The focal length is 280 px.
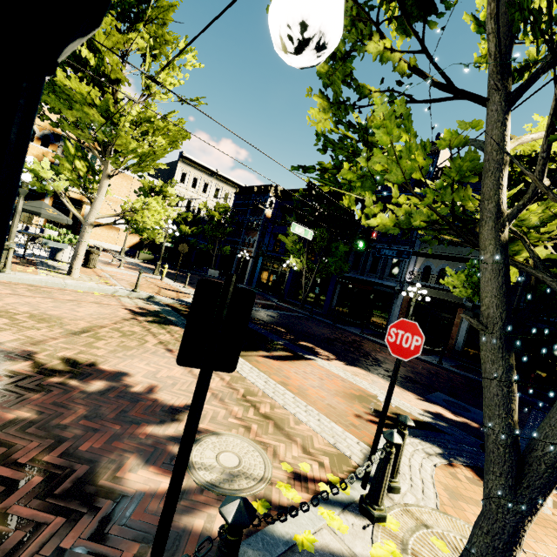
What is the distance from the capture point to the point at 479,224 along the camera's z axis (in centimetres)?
261

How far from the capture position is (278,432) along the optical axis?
4160mm

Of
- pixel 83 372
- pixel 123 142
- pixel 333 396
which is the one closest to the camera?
pixel 83 372

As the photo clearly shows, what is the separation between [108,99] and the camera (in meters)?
8.14

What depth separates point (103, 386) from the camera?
4109 mm

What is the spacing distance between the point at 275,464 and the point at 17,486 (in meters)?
2.48

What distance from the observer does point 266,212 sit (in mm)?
32375

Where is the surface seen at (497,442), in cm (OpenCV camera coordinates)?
(179, 134, 227)

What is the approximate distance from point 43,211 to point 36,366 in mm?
13417

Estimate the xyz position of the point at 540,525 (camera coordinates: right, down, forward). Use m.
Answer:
(3.37, 3.18, 3.59)

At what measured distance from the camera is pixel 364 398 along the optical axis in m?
6.54

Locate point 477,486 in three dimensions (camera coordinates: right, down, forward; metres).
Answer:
(2.98, 3.11, 4.17)

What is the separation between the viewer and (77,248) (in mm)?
10328

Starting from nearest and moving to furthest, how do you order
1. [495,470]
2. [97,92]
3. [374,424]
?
[495,470]
[374,424]
[97,92]

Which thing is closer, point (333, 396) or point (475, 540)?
point (475, 540)

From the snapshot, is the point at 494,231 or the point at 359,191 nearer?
the point at 494,231

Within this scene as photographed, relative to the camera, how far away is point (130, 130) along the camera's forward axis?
889cm

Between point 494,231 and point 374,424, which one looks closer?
point 494,231

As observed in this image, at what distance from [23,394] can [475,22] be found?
766cm

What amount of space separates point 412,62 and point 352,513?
459 centimetres

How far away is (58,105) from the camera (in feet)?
27.8

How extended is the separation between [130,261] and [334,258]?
53.1 feet

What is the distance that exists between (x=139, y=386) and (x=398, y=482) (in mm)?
3834
